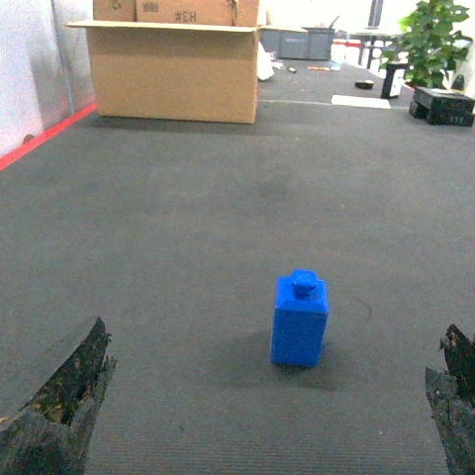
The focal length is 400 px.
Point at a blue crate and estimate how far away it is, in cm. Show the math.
Position in the image: (300, 321)
Edge pixels: (274, 315), (327, 320)
Apparent span = sqrt((327 - 274)^2 + (320 - 315)^2) = 53 px
Real span: about 4.5 cm
Distance from the camera = focal length * real span / apparent span = 400 * 4.5 / 53 = 34.0 cm
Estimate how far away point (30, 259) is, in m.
0.522
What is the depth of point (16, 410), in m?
0.067
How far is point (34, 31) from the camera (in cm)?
98.4
